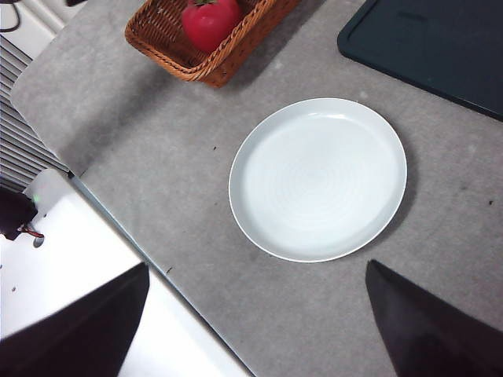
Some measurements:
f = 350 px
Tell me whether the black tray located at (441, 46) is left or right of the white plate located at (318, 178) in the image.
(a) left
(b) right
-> (b)
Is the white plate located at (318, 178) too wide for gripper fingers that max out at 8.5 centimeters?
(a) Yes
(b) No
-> (a)
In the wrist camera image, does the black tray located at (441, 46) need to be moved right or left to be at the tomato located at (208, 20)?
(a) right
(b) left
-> (b)
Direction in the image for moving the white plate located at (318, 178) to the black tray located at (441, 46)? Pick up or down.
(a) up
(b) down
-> (a)
